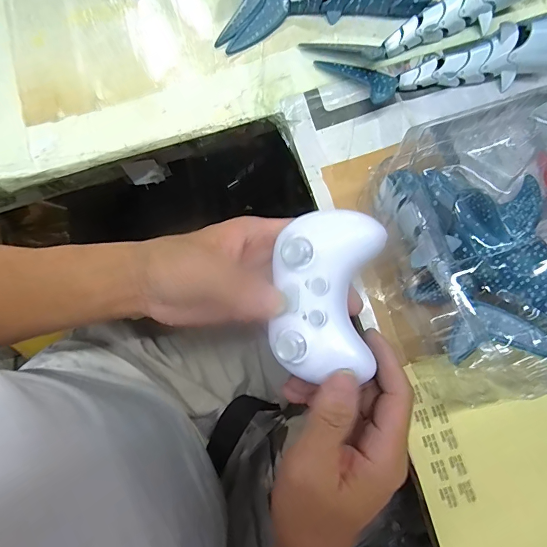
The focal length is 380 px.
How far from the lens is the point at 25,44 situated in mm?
414

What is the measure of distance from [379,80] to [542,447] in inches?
13.73

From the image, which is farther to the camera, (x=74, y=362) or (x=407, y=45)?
(x=74, y=362)

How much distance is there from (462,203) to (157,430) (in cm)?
31.1

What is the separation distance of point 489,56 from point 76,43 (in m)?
0.41

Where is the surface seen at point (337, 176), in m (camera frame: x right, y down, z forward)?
(0.061, -0.092, 0.359)

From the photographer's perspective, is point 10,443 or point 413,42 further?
point 413,42

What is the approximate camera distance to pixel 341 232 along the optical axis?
0.24 meters

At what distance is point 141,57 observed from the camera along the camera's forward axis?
0.39 m

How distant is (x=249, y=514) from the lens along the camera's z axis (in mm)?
399

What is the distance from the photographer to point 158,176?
0.43m

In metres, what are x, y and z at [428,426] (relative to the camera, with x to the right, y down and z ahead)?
(0.127, 0.125, 0.305)

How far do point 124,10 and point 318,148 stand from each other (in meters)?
0.26

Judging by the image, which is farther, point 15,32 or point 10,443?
point 15,32

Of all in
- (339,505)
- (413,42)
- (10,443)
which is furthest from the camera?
(413,42)

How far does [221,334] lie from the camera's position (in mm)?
487

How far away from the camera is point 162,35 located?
40.0cm

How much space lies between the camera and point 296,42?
0.38 metres

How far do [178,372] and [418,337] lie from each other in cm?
27.6

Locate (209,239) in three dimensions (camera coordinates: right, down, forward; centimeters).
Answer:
(-4.5, -2.4, 27.7)

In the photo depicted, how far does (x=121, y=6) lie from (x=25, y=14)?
106 mm

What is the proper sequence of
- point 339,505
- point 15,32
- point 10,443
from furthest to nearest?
1. point 15,32
2. point 339,505
3. point 10,443

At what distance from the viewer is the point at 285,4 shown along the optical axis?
1.262 feet
